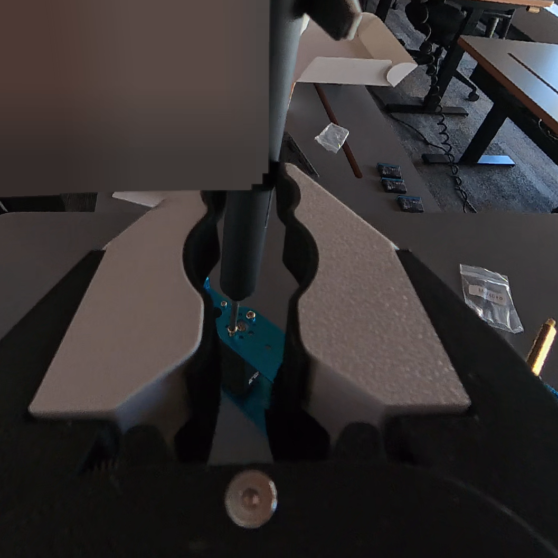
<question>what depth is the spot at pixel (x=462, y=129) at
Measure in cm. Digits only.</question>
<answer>259.6</answer>
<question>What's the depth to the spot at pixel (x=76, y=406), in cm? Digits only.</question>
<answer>6.8</answer>
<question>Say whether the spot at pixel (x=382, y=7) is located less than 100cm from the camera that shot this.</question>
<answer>no</answer>
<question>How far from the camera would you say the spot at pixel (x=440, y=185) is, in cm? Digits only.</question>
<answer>216.4</answer>
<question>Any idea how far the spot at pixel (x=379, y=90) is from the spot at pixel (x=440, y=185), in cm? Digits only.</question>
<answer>98.8</answer>
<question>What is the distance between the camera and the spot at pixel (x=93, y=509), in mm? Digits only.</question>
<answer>54</answer>
